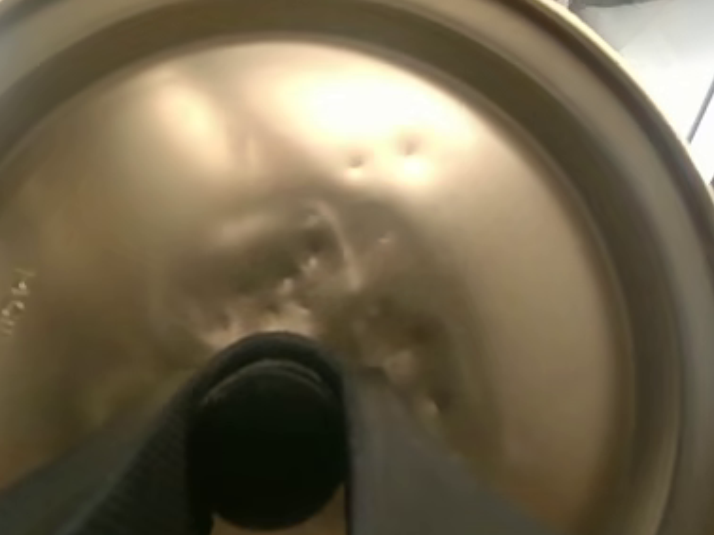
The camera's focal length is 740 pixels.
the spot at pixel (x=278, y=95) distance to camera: 13.7 cm
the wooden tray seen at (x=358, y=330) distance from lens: wooden tray not found
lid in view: yes
